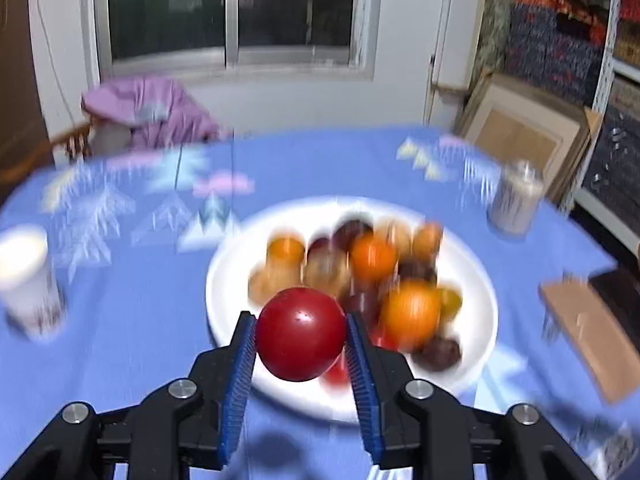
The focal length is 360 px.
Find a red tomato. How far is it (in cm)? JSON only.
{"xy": [303, 324], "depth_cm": 10.9}
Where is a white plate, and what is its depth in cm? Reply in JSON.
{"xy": [309, 217], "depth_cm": 39.4}
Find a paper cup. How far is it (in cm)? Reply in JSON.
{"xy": [15, 269], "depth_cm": 23.9}
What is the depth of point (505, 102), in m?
1.259
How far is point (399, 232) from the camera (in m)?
0.353
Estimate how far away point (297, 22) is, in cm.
132.1
